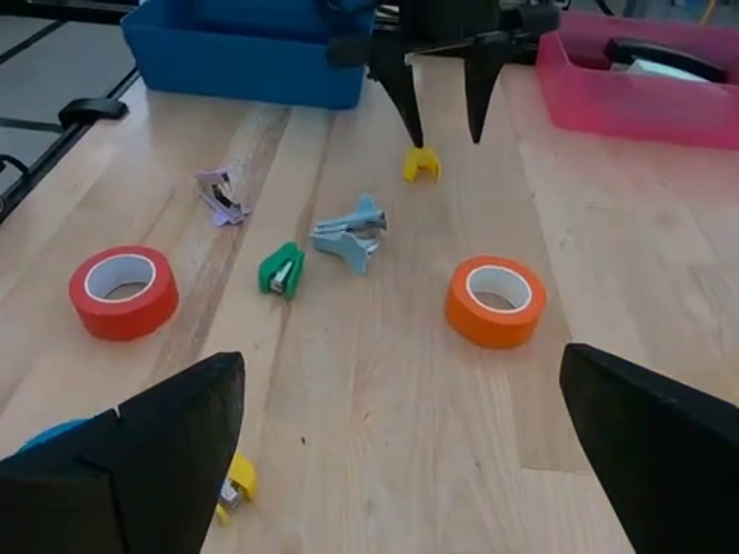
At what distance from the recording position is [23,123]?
2002mm

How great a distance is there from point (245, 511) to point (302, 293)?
147 millimetres

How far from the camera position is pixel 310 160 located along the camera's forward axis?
0.46 metres

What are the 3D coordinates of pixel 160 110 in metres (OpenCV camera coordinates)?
(-0.216, -0.172, 0.506)

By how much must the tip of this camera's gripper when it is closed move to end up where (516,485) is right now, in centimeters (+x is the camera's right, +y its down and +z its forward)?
(6.8, 8.9, 14.8)

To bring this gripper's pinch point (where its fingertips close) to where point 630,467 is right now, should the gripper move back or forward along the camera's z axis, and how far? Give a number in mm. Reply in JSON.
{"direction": "back", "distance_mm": 25}

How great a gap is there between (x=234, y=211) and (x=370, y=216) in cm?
10.9

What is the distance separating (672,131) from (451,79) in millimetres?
250

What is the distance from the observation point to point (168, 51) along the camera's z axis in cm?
49.9

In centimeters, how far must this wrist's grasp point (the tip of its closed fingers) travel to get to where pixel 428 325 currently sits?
22.3

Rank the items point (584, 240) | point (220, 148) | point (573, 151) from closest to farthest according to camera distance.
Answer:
point (584, 240) < point (220, 148) < point (573, 151)

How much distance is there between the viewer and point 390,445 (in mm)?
267

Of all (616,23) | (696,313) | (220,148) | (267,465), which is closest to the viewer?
(267,465)

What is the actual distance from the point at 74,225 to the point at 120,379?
155mm

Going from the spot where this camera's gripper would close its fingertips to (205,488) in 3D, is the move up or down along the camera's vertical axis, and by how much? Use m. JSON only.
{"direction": "down", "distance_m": 0.017}

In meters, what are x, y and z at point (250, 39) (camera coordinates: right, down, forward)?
(-0.117, -0.233, 0.483)

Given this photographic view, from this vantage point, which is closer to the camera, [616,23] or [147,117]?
[147,117]

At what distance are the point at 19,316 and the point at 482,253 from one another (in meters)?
0.32

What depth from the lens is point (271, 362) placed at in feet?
0.98

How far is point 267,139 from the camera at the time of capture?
0.48 metres

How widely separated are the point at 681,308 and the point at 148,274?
0.37 m

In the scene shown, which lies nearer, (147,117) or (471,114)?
(471,114)

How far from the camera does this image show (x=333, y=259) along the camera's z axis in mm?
368

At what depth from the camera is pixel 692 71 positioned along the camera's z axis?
599 mm

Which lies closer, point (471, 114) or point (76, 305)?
point (76, 305)

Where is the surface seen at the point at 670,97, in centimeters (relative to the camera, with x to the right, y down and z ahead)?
(30.2, -18.0, 50.5)

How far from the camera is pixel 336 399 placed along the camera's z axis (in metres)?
0.28
